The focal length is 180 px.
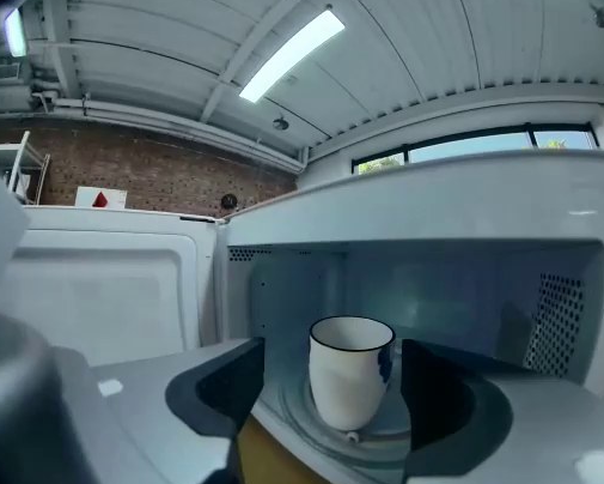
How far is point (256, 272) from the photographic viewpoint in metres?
0.238

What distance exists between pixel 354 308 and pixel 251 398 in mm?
338

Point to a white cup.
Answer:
(351,373)

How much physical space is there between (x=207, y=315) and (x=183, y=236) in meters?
0.092

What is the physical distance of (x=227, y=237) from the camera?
0.659ft

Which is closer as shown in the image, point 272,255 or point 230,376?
point 230,376

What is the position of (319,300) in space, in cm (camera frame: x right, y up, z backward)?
(3.3, -11.0, -33.0)

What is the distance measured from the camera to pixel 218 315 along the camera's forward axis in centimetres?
19.8

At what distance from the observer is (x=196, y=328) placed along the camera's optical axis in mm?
184

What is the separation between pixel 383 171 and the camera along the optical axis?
0.086 metres

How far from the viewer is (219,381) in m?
0.052

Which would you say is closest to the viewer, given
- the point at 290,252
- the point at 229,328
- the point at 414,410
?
the point at 414,410

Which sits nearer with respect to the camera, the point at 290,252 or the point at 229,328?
the point at 229,328

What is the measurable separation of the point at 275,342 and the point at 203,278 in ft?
0.495

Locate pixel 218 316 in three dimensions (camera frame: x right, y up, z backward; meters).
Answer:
(-0.101, -0.086, -0.198)

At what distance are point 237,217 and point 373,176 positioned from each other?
143mm

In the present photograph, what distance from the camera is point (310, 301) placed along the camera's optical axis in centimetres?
31.5

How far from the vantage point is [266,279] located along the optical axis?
0.823ft
